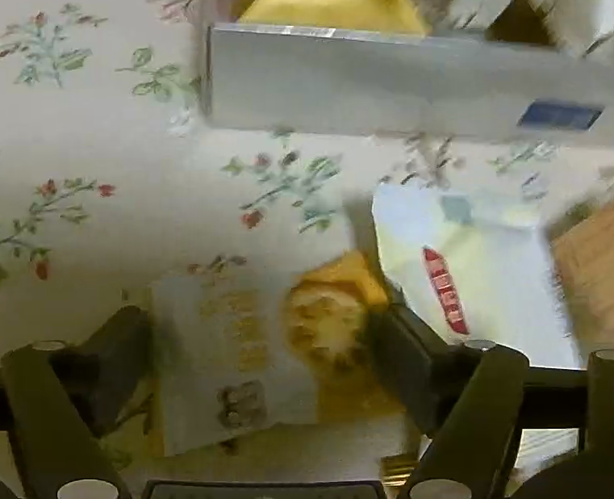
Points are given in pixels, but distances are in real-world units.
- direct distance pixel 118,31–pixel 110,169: 6.5 centimeters
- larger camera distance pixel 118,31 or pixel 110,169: Pixel 118,31
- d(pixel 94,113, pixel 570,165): 17.5 centimeters
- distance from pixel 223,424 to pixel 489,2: 17.9 centimeters
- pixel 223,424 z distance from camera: 14.8 centimeters
